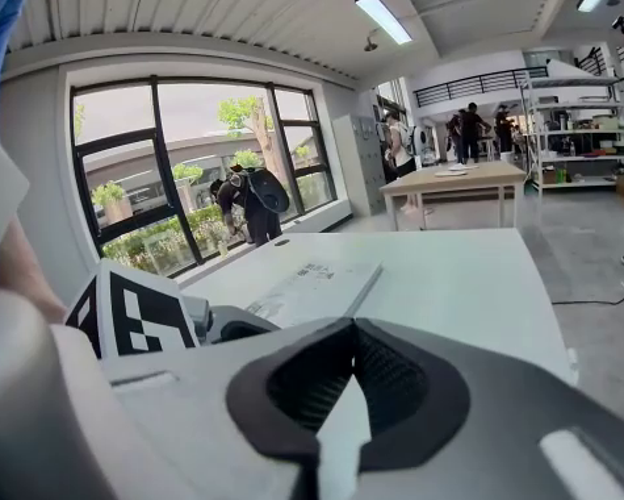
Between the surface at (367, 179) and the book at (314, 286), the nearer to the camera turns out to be the book at (314, 286).
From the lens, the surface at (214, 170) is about 2.30 m away.
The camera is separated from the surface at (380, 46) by 2.12 m.
